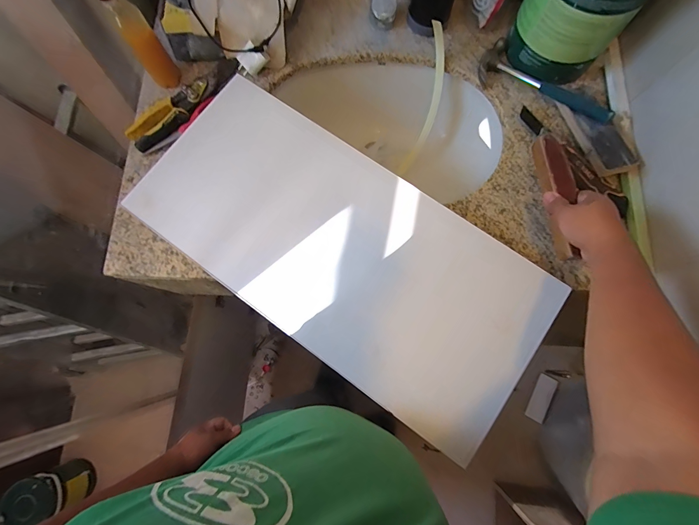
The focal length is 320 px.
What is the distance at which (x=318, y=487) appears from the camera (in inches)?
10.01

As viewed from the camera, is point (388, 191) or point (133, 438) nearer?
point (388, 191)

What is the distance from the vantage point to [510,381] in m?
0.460

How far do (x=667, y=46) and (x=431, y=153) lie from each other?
1.315 ft

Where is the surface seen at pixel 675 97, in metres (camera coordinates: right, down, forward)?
(0.498, -0.251, 0.491)

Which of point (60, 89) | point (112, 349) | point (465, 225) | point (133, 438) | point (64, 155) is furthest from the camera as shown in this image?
point (112, 349)

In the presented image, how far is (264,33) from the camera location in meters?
0.576

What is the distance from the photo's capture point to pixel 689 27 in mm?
476

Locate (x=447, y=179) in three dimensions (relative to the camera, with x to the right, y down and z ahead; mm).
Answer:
(230, -194, 752)

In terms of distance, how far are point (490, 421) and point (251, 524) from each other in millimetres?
357

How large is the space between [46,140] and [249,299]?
1.033 metres

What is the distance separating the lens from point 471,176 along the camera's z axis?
729 mm

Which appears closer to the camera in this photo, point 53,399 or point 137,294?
point 137,294

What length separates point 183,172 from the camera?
0.509 metres

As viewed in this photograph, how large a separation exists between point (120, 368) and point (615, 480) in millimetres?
1700

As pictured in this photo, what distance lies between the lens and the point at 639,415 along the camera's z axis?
0.813ft

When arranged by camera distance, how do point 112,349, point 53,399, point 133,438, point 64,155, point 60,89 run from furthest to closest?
1. point 53,399
2. point 112,349
3. point 64,155
4. point 60,89
5. point 133,438

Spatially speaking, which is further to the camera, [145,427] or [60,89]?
[60,89]

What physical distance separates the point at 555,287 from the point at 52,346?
1431 millimetres

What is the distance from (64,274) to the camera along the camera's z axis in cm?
80.8

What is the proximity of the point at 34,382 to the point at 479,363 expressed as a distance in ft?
5.416

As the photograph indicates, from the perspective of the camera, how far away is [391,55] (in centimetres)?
62.9

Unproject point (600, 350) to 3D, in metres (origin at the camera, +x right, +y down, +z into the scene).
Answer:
(0.245, 0.086, 0.315)
